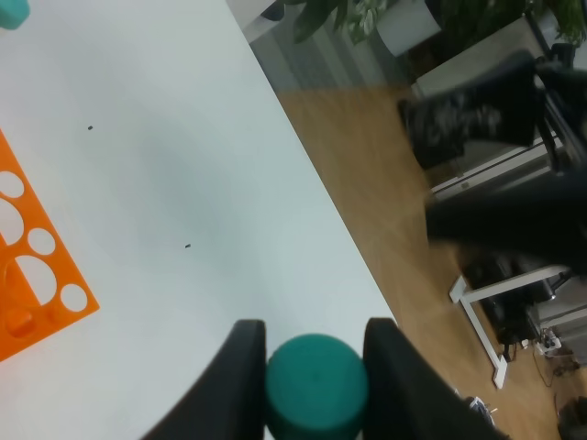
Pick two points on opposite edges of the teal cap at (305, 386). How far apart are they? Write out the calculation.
Actual size ≈ 1.9 cm
Edge pixels: (265, 386), (367, 386)
Size in pixels = 367 − 265 = 102 px
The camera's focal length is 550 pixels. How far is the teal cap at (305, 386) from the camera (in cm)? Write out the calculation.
Distance from the camera = focal length × actual size / size in pixels = 550 × 1.9 / 102 = 10.2 cm
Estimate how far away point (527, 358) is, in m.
3.638
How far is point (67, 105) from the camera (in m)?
0.418
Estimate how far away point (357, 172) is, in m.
2.327
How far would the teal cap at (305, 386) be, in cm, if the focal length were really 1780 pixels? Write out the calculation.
Distance from the camera = focal length × actual size / size in pixels = 1780 × 1.9 / 102 = 33.2 cm
